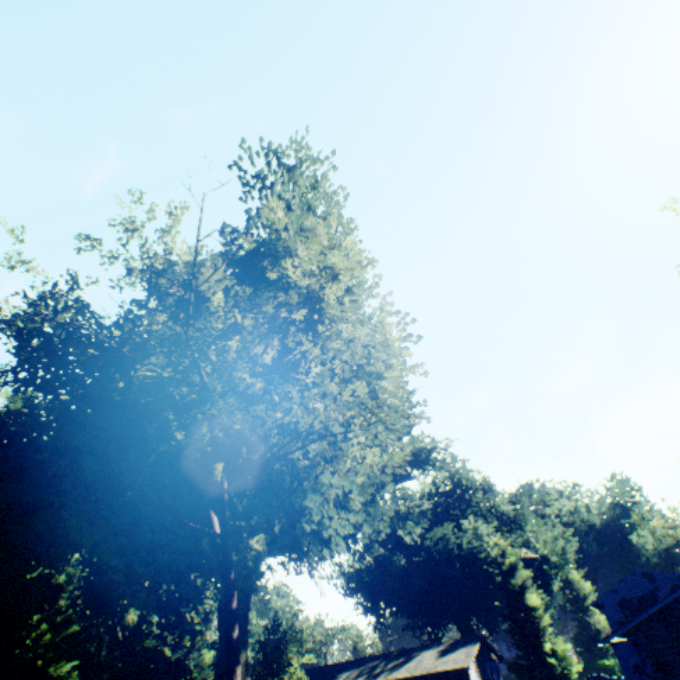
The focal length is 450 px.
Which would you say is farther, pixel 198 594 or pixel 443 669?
pixel 443 669

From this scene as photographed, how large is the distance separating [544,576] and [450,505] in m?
14.4

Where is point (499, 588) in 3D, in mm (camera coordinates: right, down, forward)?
(16398, 25671, 44929)

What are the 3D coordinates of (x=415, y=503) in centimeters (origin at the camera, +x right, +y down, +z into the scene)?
(729, 1584, 4235)

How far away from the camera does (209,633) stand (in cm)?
6108

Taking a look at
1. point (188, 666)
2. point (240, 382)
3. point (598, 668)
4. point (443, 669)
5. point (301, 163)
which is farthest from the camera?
point (598, 668)

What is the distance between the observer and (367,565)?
53511 mm

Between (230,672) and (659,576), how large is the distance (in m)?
51.2

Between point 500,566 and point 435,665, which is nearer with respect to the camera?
point 435,665

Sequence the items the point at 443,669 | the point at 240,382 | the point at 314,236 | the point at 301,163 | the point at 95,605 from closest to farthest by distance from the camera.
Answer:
1. the point at 240,382
2. the point at 314,236
3. the point at 301,163
4. the point at 95,605
5. the point at 443,669

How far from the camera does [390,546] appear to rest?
59324 mm

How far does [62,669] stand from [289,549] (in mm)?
27721

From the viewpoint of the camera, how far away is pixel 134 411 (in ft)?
49.9

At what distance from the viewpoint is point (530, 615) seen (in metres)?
43.0

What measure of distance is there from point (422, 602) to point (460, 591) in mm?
4980

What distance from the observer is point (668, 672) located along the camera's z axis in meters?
19.1

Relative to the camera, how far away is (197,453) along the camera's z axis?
15506 mm

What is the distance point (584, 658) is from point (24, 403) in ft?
279

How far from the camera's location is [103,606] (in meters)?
31.5

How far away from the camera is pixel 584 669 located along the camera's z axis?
2567 inches

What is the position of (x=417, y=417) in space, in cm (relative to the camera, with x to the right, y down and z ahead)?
(718, 728, 4136)

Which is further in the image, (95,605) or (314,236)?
(95,605)

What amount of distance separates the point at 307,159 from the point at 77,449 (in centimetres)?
2286
